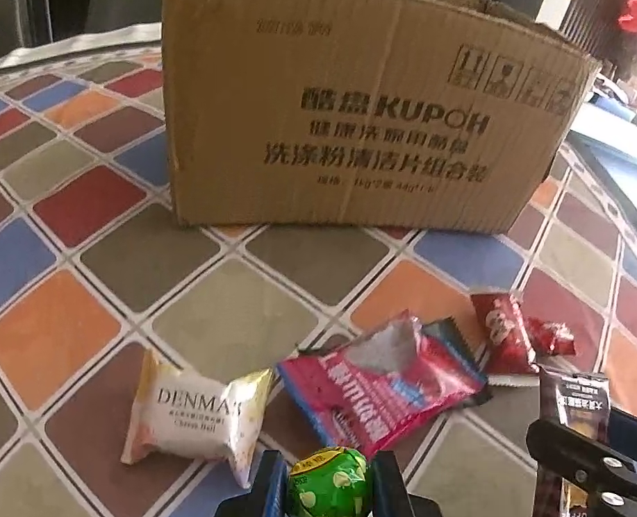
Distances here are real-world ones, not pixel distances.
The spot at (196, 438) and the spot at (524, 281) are 23 centimetres apart.
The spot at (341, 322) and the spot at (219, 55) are 15 centimetres apart.
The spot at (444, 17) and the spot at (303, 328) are 17 centimetres apart.
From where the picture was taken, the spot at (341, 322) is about 22 centimetres away.
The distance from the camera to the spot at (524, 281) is 27 centimetres.
